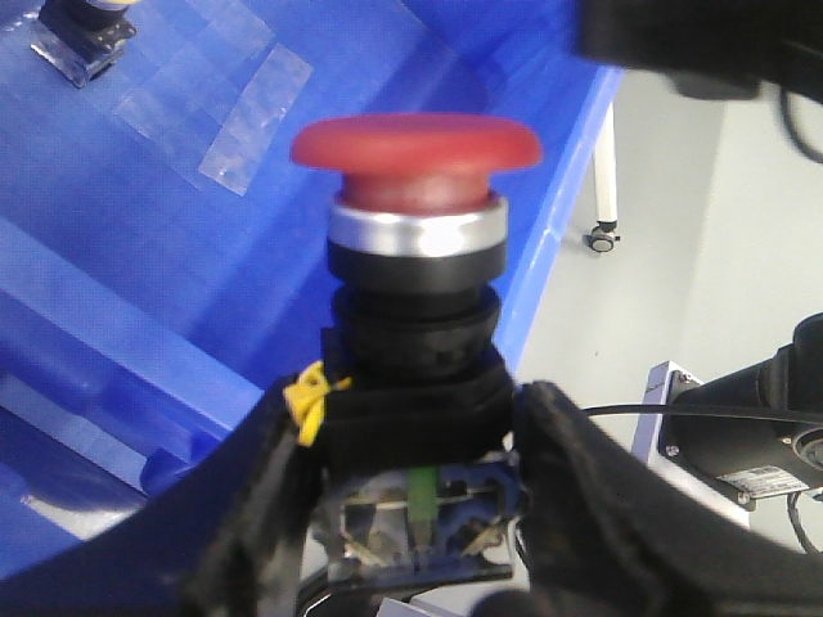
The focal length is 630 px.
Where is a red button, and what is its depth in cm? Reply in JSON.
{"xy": [406, 163], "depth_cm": 9.3}
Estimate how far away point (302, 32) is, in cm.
46.5
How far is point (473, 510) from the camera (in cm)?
11.5
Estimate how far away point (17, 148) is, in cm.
32.2
